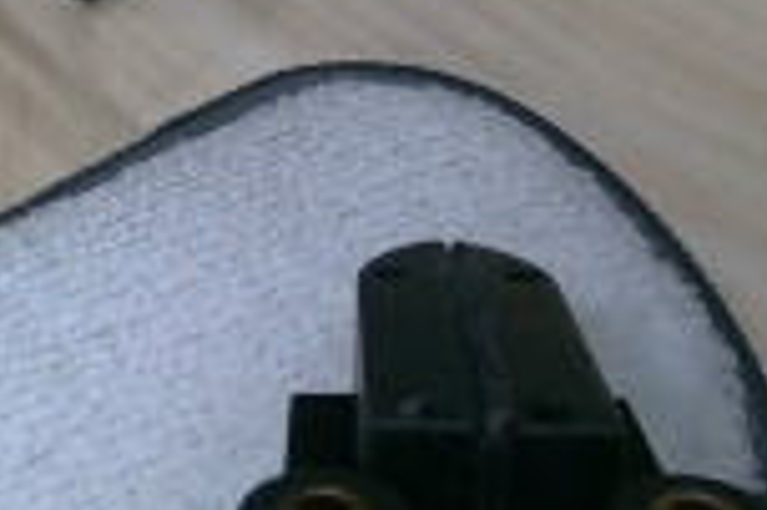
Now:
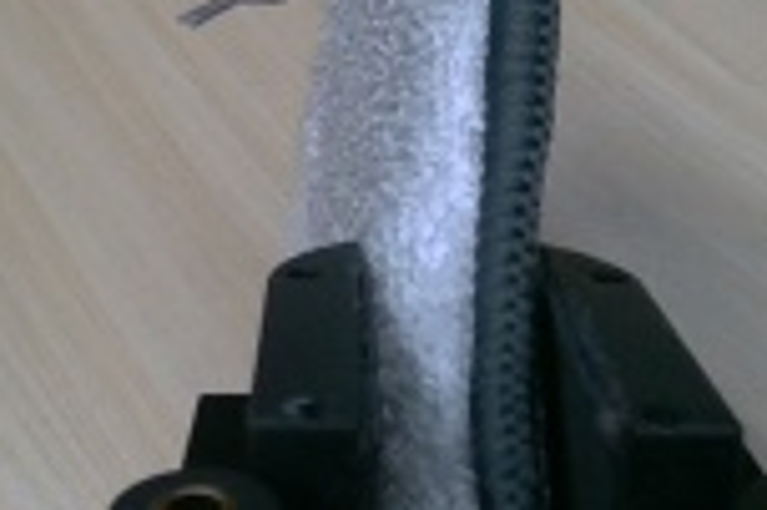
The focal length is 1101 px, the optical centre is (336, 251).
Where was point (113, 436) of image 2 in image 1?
out of view
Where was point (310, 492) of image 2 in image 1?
on the gripper
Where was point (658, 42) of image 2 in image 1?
out of view
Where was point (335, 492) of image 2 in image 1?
on the gripper
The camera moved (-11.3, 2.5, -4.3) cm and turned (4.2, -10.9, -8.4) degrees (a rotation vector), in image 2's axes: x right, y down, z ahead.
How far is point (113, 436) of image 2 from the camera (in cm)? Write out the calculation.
In image 1: out of view, so can't triangulate
Estimated depth ≈ 19.3 cm
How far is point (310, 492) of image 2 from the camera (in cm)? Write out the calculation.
In image 1: it moves with the camera, so can't triangulate
Estimated depth ≈ 7.5 cm
